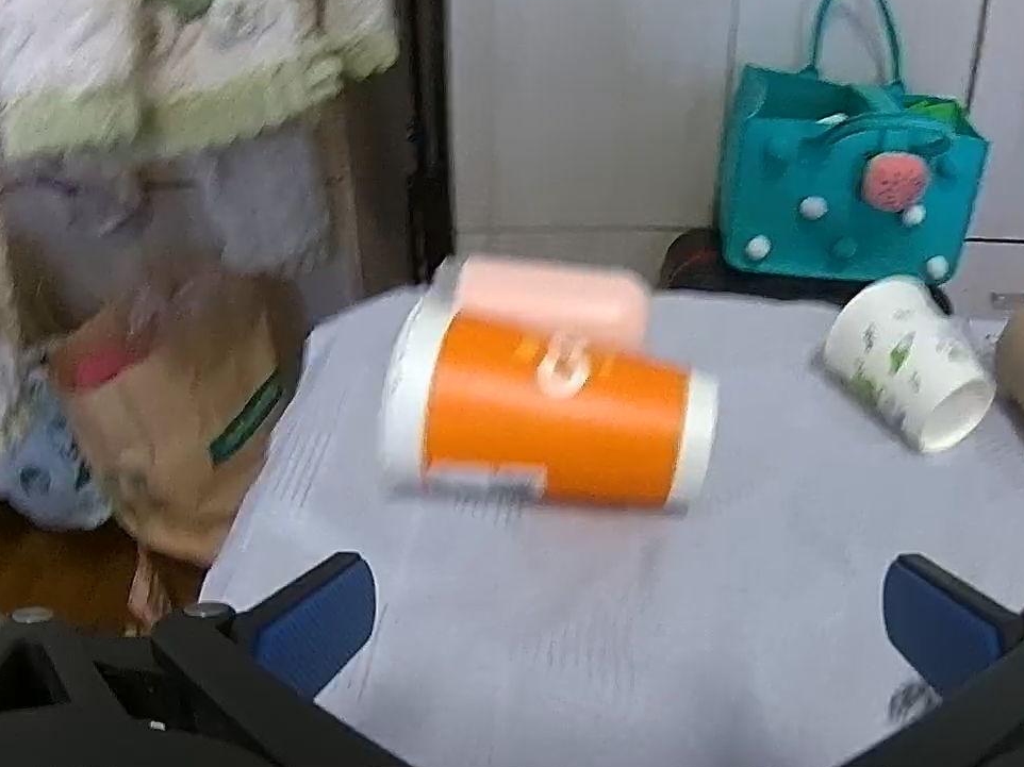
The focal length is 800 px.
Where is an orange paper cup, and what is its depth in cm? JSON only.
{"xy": [490, 406], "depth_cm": 32.1}
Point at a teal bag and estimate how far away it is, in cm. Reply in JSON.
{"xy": [838, 181], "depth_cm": 82.4}
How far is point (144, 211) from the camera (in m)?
1.07
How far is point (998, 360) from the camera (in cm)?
44.1
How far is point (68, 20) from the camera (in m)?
0.41
